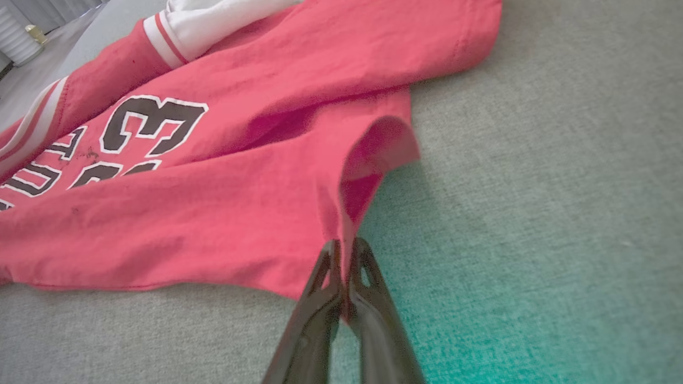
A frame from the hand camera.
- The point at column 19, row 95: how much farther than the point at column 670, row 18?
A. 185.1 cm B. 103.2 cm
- A
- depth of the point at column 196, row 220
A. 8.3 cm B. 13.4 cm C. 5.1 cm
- B
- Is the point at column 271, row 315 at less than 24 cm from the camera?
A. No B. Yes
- B
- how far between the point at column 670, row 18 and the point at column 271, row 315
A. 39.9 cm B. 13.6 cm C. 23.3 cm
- C
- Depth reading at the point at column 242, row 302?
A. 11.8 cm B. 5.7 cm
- A
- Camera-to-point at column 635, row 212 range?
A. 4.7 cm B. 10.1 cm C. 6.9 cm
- B
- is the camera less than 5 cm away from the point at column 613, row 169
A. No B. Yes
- A
